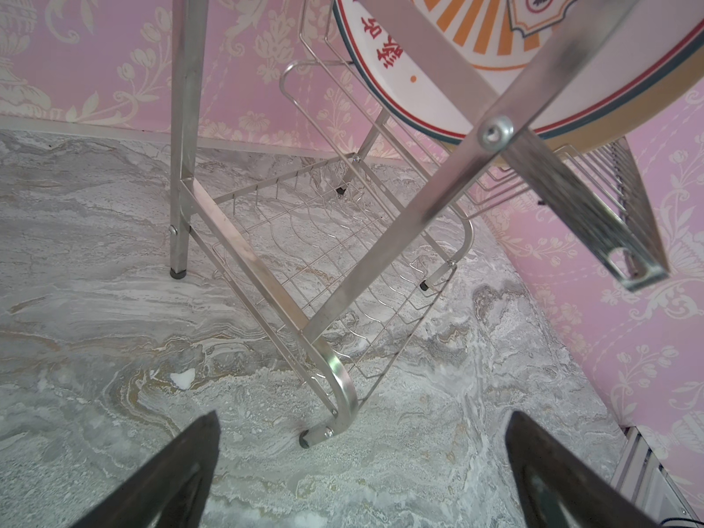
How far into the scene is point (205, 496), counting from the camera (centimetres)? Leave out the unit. 8.8
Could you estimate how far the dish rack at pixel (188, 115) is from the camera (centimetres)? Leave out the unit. 20.2
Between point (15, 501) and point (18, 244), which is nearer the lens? point (15, 501)
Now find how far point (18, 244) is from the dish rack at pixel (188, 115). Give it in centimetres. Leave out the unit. 24.4
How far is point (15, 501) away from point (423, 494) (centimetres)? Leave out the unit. 36.4
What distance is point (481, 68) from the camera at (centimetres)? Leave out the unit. 16.9
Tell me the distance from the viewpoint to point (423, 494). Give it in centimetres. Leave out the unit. 35.3
